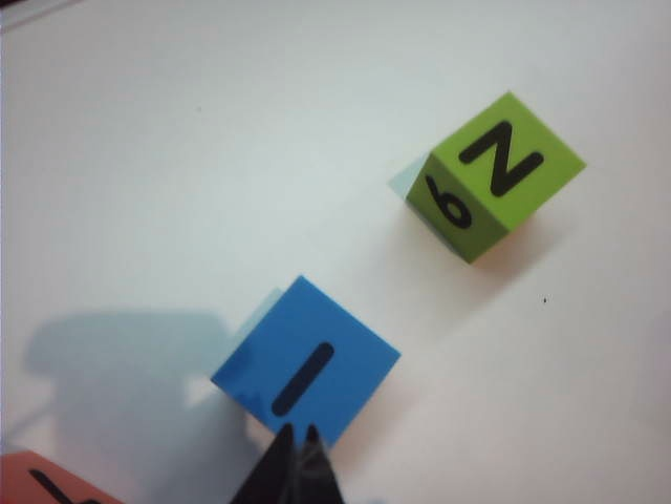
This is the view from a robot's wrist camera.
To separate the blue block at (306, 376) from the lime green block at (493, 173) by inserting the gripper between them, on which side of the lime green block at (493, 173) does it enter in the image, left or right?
Left.

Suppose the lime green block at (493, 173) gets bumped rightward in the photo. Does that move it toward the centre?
No.

